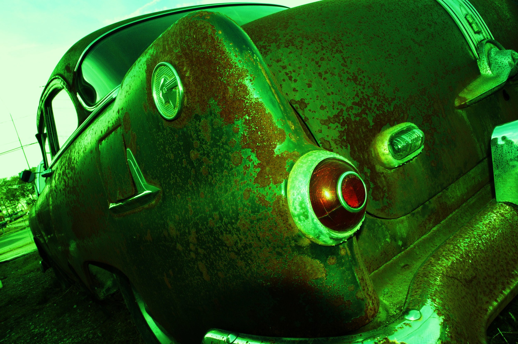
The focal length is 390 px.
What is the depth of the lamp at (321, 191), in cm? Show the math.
Edges: (326, 150), (326, 245)
Actual size ≈ 15.3 cm
Size in the image = 245 - 150 = 95 px
Depth = focal length × actual size / size in the image = 390 × 15.3 / 95 = 62.8 cm
